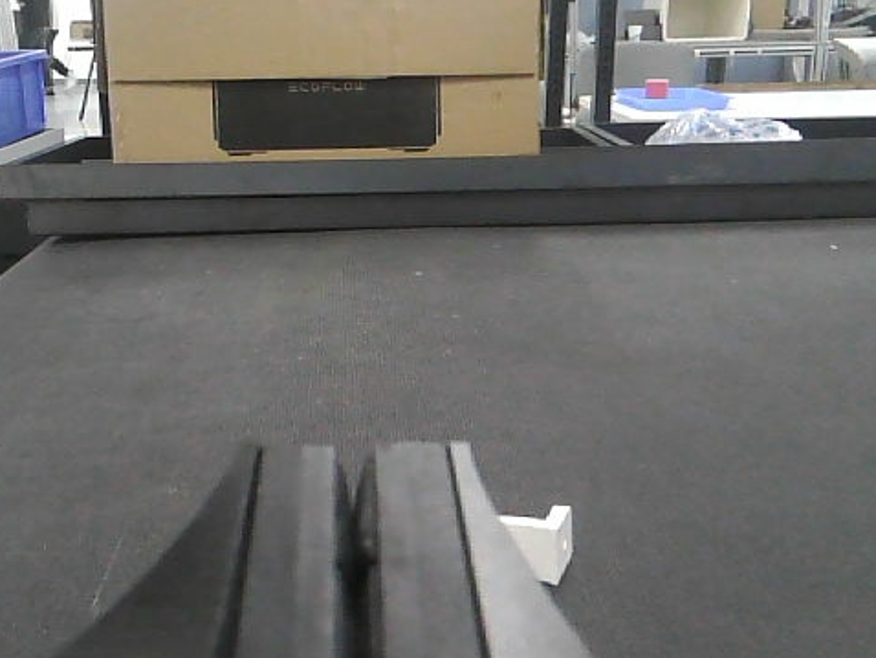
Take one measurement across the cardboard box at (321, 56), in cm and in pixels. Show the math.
True span ≈ 45.3 cm
Opposite edges: (108, 61), (537, 52)
Span in the image = √((537 - 108)² + (61 - 52)²) = 429 px
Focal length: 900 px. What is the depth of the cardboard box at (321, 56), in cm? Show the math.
Depth = focal length × true span / span in the image = 900 × 45.3 / 429 = 95.0 cm
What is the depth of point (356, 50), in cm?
93.5
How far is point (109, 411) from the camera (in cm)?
55.2
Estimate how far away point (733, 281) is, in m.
0.76
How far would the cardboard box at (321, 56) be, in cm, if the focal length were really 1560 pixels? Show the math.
Depth = focal length × true span / span in the image = 1560 × 45.3 / 429 = 164.7 cm
